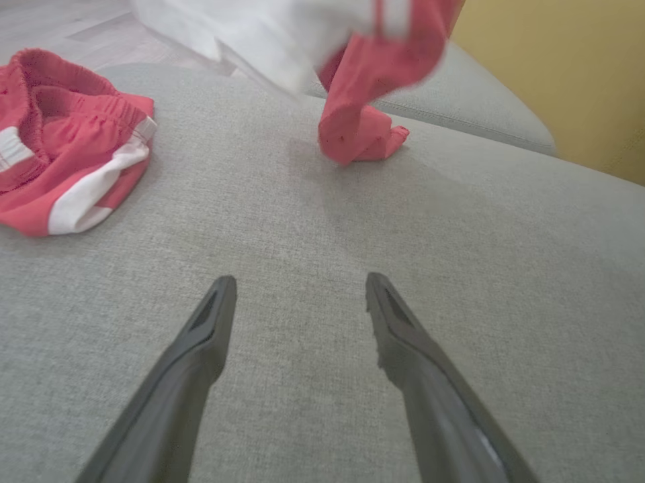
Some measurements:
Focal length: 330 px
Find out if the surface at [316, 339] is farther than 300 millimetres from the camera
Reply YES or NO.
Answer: NO.
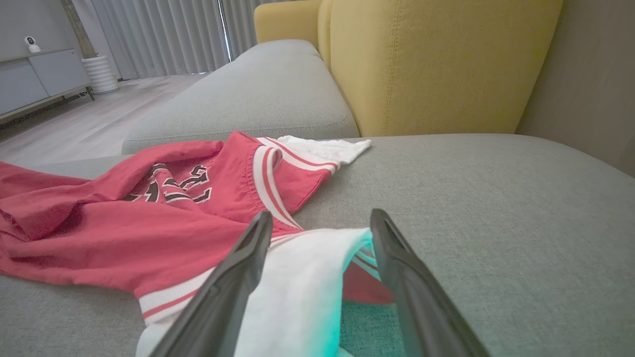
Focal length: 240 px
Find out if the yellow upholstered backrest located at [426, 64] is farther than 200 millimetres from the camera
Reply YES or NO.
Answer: YES.
